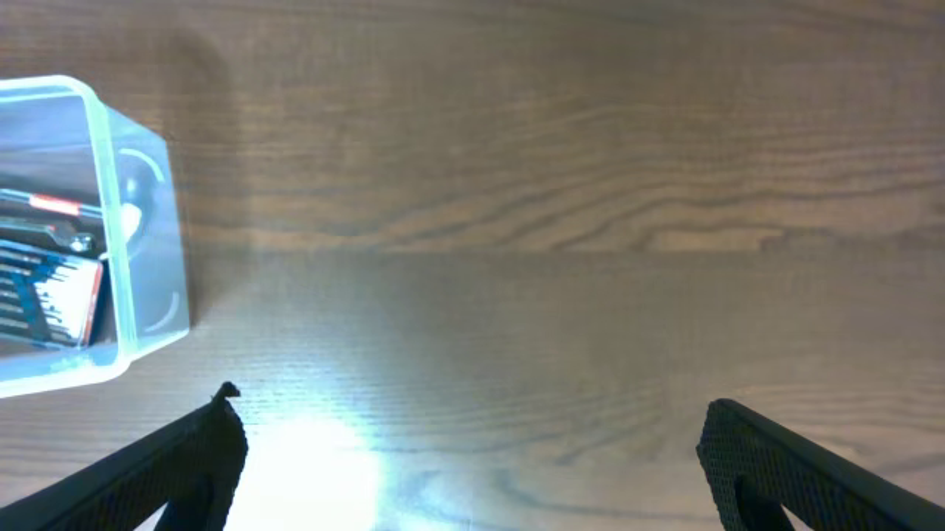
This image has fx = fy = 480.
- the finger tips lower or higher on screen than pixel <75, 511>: higher
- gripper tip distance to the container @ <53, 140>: 44.7 cm
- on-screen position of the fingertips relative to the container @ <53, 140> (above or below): below
